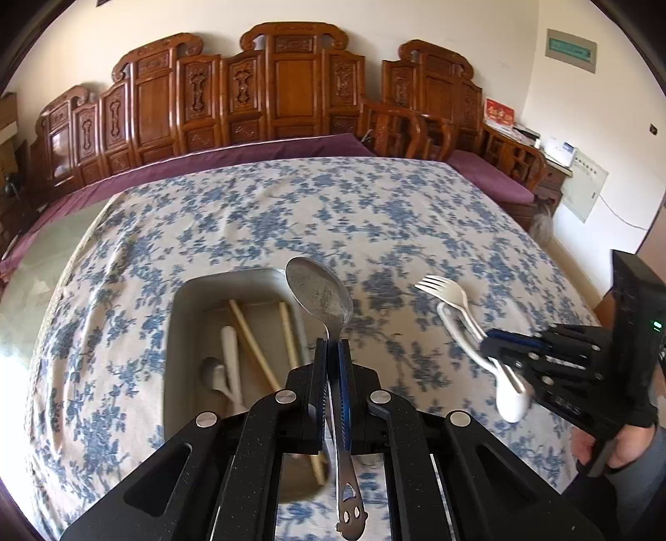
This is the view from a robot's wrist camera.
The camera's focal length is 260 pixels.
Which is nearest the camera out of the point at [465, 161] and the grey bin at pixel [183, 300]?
grey bin at pixel [183, 300]
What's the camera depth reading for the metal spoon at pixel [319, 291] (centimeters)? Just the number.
14.8
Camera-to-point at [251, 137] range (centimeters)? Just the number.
102.5
